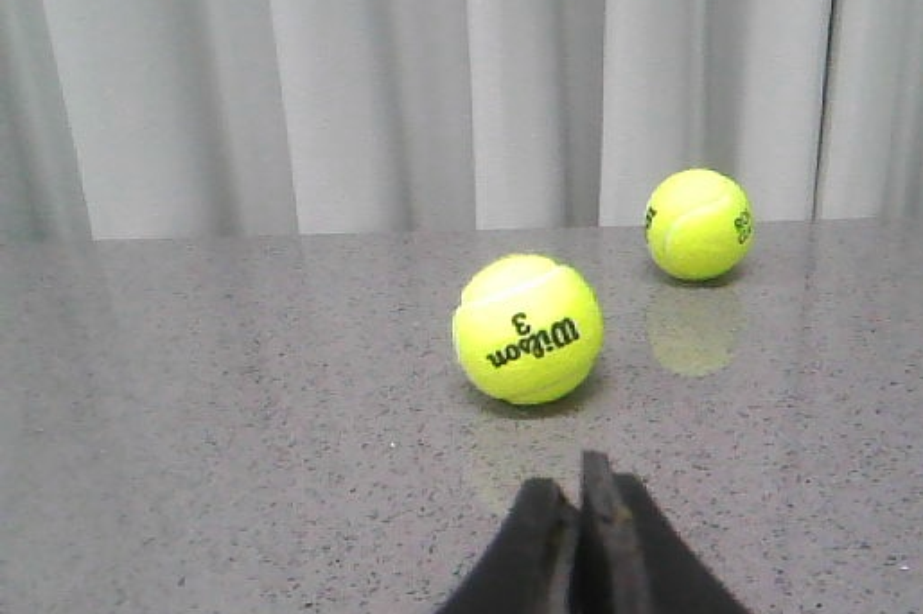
The real-world width of the ball at pixel 528,318 is close to 6.9 cm.
From where the picture was taken, the ball at pixel 528,318 is about 39.1 cm away.
